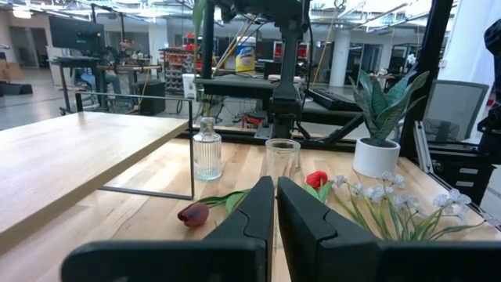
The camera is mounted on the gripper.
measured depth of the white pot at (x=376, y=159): 57.4 centimetres
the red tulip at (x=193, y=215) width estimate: 3.9 centimetres
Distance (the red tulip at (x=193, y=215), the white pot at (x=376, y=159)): 42.8 centimetres
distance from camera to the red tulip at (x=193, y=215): 36.7 centimetres
